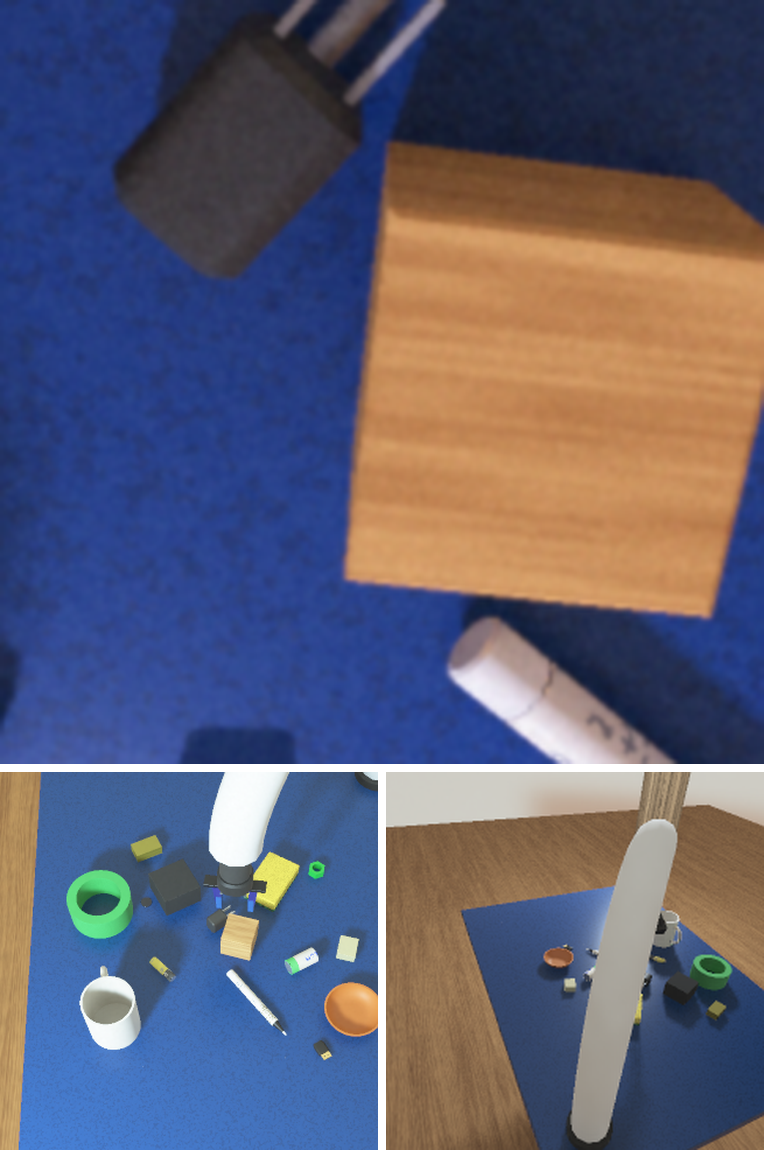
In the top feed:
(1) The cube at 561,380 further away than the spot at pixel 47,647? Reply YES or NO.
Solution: NO
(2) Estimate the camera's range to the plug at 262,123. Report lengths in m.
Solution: 0.178 m
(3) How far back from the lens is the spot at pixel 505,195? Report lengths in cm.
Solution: 17.8 cm
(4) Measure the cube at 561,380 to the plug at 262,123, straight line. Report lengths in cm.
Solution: 5.2 cm
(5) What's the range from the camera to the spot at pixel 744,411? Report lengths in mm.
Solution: 170 mm
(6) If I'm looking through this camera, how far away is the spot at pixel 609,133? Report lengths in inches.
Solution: 8.2 in
